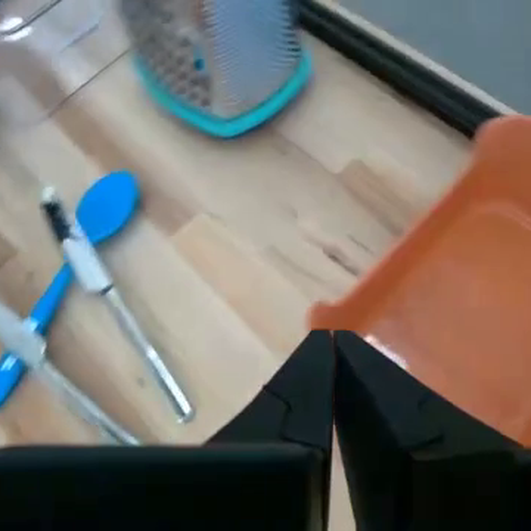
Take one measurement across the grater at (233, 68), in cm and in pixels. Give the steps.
Real size ≈ 14.8 cm
Endpoints: (137, 68), (310, 68)
Apparent size = 310 − 137 = 173 px
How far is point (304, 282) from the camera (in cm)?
34.9
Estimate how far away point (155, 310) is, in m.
0.355
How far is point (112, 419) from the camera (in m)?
0.325
